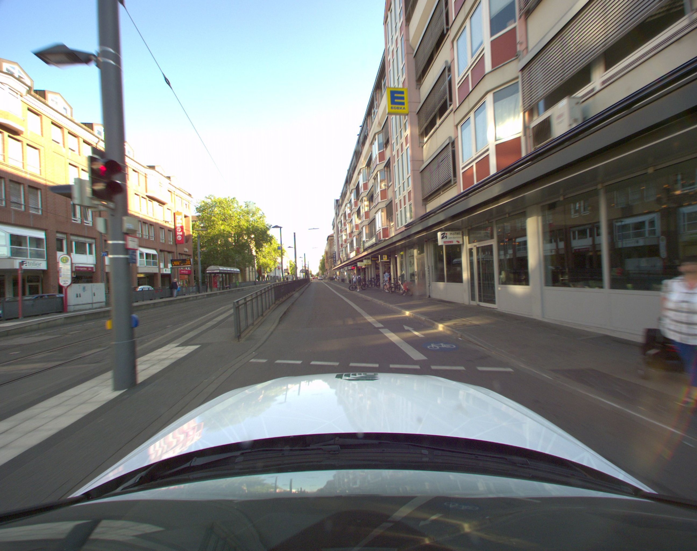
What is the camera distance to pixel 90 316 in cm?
1213

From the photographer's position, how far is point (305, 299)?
17.8 meters

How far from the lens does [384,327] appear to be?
766cm

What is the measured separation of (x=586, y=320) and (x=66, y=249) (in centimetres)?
3560

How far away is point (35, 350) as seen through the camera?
6.71m

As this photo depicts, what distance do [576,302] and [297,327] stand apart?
287 inches

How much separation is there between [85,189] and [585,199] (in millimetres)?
12272

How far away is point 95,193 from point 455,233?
1002cm

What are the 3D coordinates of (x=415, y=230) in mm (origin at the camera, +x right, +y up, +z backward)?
(2899, 2010, -12122)

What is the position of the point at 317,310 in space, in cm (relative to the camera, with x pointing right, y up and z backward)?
(-161, -164, -1184)

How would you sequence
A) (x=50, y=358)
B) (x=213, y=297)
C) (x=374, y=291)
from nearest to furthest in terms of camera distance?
(x=50, y=358), (x=374, y=291), (x=213, y=297)

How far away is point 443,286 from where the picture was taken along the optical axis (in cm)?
1215

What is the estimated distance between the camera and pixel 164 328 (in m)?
9.17

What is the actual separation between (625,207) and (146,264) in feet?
142

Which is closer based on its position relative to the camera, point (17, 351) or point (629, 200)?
point (17, 351)

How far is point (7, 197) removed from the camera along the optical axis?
1889cm

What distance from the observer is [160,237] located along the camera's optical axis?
125 feet

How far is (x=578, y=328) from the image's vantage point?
586cm

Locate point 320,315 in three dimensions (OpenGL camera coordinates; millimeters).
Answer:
(-1342, -1635, -10506)

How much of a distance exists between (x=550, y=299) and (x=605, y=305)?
4.22 ft

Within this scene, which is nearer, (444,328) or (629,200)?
(444,328)

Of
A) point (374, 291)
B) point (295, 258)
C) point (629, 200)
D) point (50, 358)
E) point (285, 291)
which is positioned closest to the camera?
point (50, 358)

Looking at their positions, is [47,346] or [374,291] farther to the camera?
[374,291]
